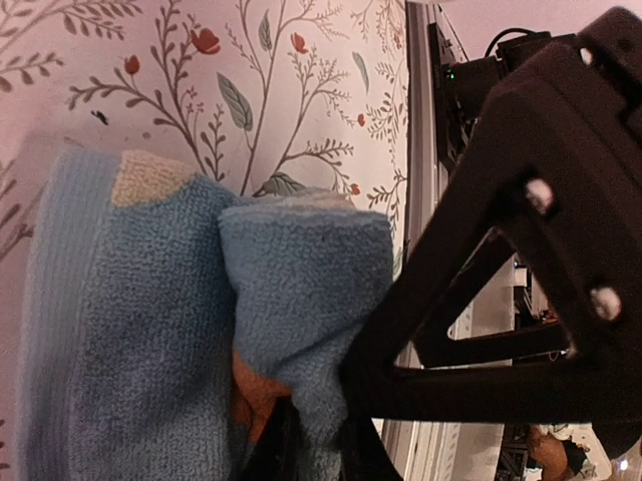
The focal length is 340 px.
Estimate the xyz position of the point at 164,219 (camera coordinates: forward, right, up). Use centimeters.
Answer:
(8.7, -4.2, 0.4)

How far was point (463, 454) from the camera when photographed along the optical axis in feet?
1.034

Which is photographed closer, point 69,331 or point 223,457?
point 69,331

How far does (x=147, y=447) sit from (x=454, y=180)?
0.333ft

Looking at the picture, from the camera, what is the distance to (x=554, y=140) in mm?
43

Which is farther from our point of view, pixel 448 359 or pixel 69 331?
pixel 448 359

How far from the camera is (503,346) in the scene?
0.110 m

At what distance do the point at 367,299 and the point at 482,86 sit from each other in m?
0.300

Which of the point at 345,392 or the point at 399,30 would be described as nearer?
the point at 345,392

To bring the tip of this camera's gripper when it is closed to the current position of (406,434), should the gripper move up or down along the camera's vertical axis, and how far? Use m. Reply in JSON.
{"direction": "down", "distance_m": 0.088}

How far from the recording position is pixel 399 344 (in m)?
0.071

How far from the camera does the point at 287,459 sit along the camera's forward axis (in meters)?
0.060

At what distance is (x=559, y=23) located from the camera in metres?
0.389

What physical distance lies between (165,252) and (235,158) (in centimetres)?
4.4

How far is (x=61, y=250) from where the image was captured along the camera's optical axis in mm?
66

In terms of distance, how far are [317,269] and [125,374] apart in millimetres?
57

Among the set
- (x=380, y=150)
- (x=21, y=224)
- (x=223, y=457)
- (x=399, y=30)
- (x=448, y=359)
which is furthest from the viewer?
(x=399, y=30)

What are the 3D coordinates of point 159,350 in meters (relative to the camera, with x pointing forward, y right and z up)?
(0.082, -0.042, -0.031)

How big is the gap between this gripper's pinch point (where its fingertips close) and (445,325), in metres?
0.060

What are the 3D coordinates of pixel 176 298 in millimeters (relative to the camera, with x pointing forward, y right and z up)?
(87, -39, -17)

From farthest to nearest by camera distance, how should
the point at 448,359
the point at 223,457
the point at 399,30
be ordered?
the point at 399,30
the point at 448,359
the point at 223,457

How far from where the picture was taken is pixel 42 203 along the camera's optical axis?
0.063 m

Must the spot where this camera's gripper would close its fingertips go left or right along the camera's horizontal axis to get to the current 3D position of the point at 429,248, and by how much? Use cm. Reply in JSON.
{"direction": "right", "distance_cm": 2.2}

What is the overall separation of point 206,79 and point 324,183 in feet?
0.227

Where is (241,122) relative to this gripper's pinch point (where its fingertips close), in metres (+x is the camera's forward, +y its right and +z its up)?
(0.023, -0.028, 0.092)

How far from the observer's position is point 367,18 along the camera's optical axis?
0.689 feet
